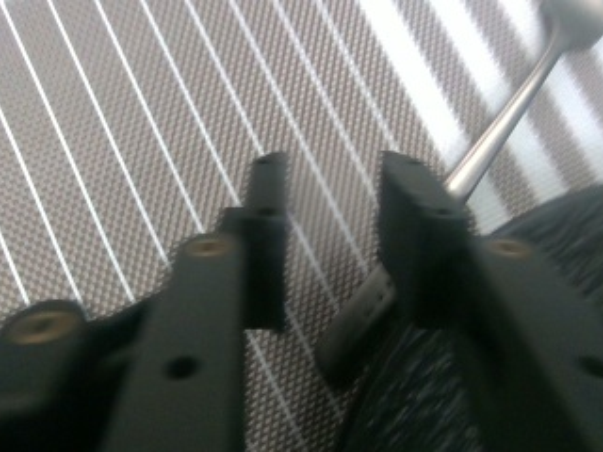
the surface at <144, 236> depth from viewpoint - 11.8 centimetres
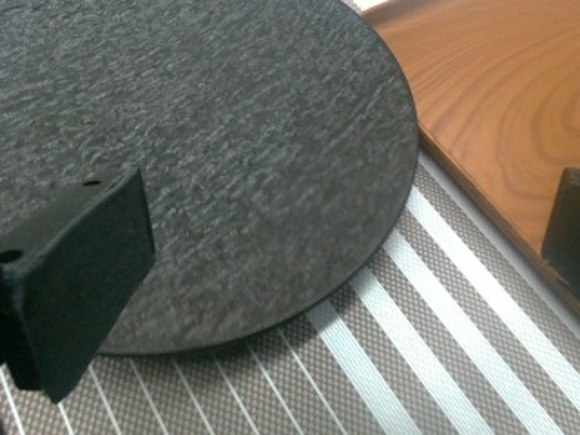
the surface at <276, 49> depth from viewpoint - 20.2 centimetres
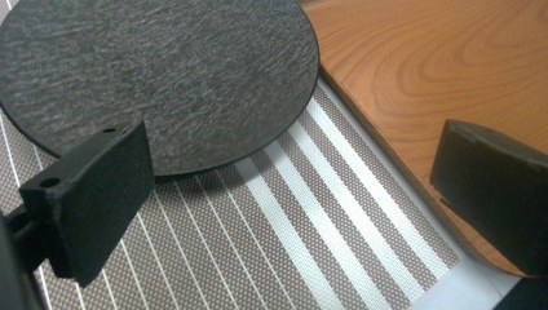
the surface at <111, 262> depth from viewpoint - 14.5 centimetres
